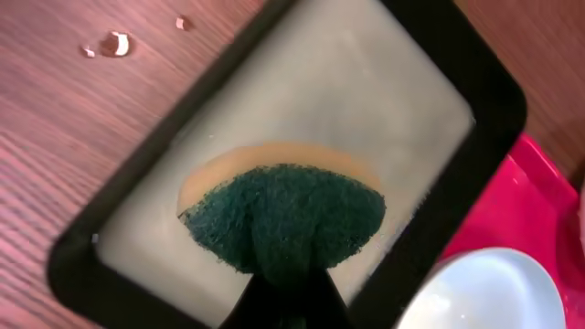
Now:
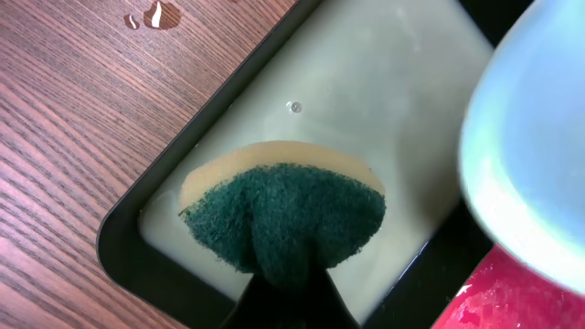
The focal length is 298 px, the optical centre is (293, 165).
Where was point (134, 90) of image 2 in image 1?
[91, 116]
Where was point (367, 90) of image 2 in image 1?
[321, 110]
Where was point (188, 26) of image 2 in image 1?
[143, 53]
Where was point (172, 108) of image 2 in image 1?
[128, 132]
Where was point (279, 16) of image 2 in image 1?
[232, 43]
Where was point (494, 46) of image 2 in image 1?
[440, 64]
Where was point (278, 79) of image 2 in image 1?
[232, 102]
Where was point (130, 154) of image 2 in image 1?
[87, 178]
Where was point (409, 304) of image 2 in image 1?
[369, 315]
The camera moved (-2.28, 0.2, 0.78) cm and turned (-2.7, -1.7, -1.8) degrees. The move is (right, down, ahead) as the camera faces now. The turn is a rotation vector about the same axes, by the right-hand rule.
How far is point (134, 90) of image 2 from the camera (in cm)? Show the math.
Same point in image 1: (91, 116)
Lens distortion: small
With the camera's turn undone = (91, 116) rotated by (2.7, 1.7, 1.8) degrees = (104, 96)
Parallax in x = 104 - 134 = -30 px
Pixels from centre = 104 - 293 = -189 px
Depth = (focal length * move right - pixels from centre * move ahead) / parallax = (298 * (-2.28) - (-189) * 0.78) / (-30) = (-679.44 - (-147.42)) / (-30) = -532.02 / (-30) = 17.7 cm
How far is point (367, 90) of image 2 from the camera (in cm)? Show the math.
Same point in image 1: (321, 110)
Lens distortion: small
With the camera's turn undone = (321, 110) rotated by (2.7, 1.7, 1.8) degrees = (332, 96)
Parallax in x = 332 - 367 = -35 px
Pixels from centre = 332 - 293 = 39 px
Depth = (focal length * move right - pixels from centre * move ahead) / parallax = (298 * (-2.28) - 39 * 0.78) / (-35) = (-679.44 - 30.42) / (-35) = -709.86 / (-35) = 20.3 cm
